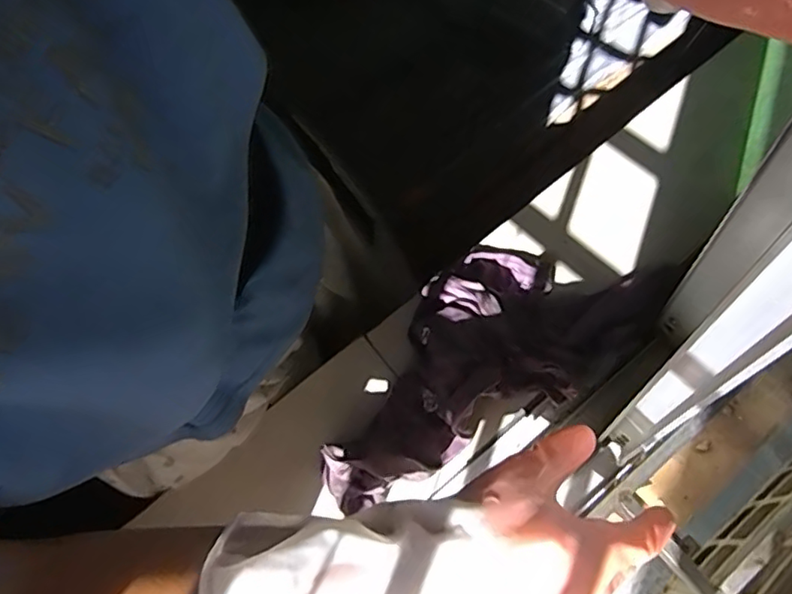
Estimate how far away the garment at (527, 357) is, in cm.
46.0
